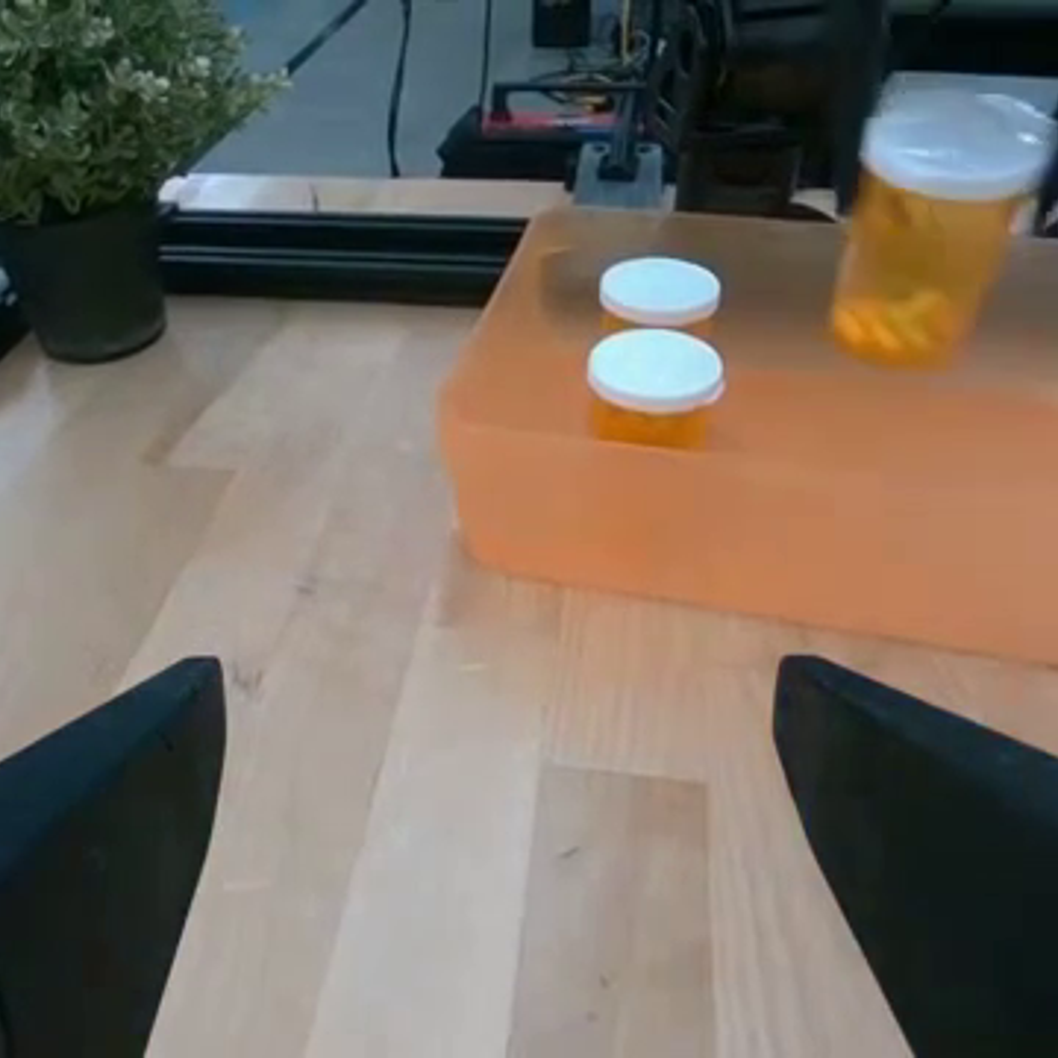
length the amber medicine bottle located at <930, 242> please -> 75 mm
